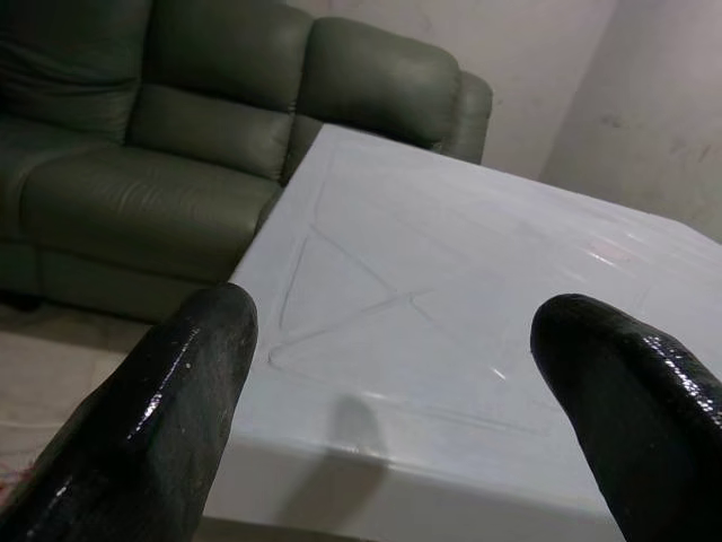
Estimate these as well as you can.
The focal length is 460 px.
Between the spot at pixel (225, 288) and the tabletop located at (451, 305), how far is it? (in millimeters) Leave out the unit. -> 218
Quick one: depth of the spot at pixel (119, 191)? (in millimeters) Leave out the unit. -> 1028
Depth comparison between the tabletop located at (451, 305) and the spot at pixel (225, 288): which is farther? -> tabletop located at (451, 305)
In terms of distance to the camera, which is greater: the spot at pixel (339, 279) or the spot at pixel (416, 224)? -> spot at pixel (416, 224)
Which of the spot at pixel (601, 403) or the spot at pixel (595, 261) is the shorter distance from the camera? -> spot at pixel (601, 403)
